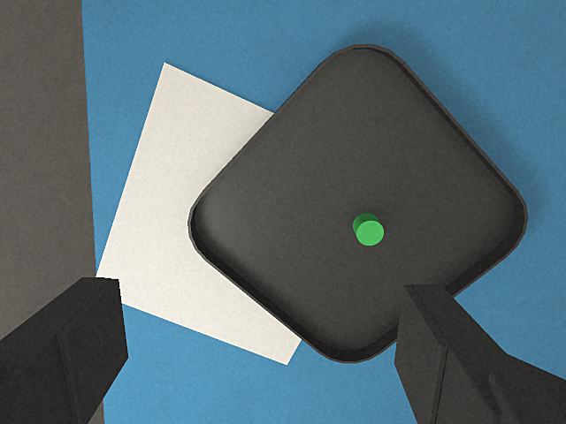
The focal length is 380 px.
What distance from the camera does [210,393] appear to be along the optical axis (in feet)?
1.502

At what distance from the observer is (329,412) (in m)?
0.464

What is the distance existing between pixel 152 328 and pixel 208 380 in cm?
9.4

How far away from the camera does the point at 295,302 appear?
407mm

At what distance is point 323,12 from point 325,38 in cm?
2.0

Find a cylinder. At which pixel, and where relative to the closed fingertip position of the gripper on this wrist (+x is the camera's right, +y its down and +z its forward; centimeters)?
(368, 229), offset (8.5, -1.2, 25.6)

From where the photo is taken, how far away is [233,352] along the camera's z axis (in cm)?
43.6

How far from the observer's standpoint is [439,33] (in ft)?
1.051

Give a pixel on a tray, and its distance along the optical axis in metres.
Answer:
(344, 174), 0.358 metres

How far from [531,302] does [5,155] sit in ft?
2.475

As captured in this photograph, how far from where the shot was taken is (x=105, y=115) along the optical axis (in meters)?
0.349

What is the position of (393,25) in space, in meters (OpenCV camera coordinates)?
(0.093, -0.157, 0.319)

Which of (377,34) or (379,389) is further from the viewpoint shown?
(379,389)

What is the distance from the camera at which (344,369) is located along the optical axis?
0.442 meters

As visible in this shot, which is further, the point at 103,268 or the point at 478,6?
the point at 103,268

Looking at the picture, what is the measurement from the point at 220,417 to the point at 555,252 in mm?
423

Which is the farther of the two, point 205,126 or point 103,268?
point 103,268

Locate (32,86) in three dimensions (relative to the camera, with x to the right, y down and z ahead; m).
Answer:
(-0.425, -0.214, 0.643)

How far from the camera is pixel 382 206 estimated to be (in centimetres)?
36.8
